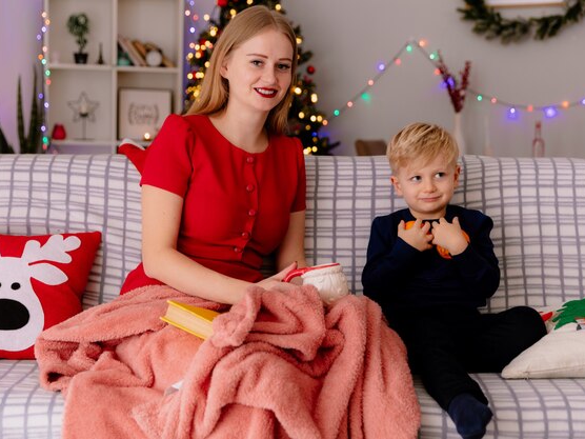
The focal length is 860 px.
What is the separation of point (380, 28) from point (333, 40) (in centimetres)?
29

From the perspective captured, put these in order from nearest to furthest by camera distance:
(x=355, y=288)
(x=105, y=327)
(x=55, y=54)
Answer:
1. (x=105, y=327)
2. (x=355, y=288)
3. (x=55, y=54)

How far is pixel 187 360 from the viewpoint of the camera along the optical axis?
1662 millimetres

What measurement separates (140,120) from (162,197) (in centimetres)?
314

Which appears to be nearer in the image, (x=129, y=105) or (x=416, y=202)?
(x=416, y=202)

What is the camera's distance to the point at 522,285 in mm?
2235

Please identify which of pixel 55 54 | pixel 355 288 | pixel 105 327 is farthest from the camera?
pixel 55 54

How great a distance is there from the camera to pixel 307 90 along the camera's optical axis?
15.2 ft

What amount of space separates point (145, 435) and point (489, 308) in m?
1.03

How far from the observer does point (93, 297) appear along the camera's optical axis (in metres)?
2.16

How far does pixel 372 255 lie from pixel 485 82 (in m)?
3.40

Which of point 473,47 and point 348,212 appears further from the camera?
point 473,47

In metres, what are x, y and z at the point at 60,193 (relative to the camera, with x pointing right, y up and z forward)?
(-0.60, 0.07, 2.23)

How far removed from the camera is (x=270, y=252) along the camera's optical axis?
2161mm

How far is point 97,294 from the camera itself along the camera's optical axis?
216cm

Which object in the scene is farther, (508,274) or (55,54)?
(55,54)

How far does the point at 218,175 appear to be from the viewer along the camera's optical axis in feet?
6.60

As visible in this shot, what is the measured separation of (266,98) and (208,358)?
2.41 feet

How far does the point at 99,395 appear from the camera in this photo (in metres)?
1.60

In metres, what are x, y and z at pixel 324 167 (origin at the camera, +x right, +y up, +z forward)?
(0.09, 0.14, 2.31)

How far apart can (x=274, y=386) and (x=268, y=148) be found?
815 millimetres

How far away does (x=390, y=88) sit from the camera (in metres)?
5.23

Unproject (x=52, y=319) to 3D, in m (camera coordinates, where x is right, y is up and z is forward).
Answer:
(-0.55, -0.23, 1.99)
